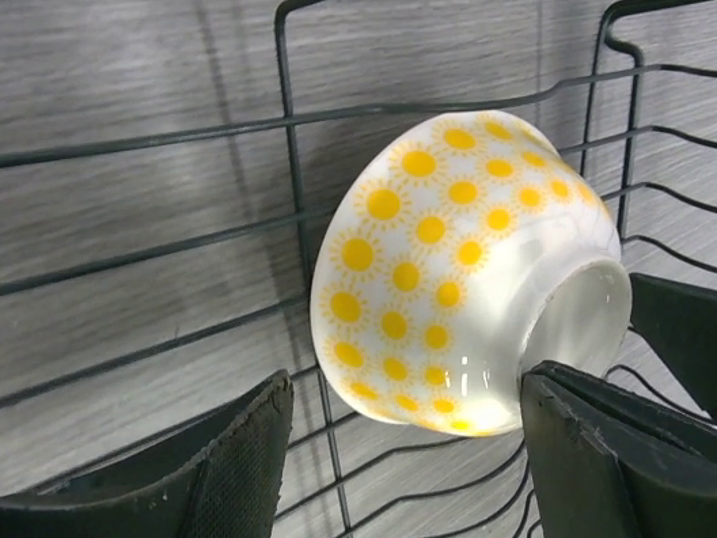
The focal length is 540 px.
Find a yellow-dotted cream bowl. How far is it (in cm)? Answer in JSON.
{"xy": [467, 268], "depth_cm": 14.1}
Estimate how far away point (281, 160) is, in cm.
16.6
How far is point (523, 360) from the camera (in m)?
0.145
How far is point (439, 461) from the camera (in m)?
0.270
